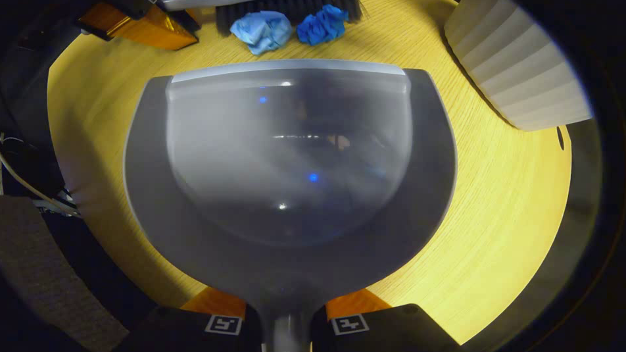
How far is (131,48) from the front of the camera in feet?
0.38

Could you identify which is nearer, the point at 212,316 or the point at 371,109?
the point at 212,316

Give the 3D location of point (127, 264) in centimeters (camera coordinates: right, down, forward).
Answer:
(-15.3, 9.0, 11.1)

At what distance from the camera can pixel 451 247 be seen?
0.415 ft

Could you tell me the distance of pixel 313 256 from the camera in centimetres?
11.2

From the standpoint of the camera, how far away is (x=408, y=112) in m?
0.13

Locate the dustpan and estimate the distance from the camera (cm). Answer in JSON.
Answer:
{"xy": [287, 180], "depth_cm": 12.2}

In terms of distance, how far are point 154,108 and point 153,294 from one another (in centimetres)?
17.1

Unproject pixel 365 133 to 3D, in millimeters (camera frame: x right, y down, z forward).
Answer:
(33, -30, 126)

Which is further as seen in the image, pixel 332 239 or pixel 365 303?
pixel 332 239

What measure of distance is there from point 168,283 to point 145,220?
0.260 ft

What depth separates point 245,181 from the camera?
119 millimetres

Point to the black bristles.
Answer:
[287,6]

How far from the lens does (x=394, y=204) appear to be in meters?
0.12

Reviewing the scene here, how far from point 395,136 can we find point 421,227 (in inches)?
2.58

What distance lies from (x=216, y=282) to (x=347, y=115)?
0.427 feet

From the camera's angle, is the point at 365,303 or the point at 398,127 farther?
the point at 398,127

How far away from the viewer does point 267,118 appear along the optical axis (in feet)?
0.39

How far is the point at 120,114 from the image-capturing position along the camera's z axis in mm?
114
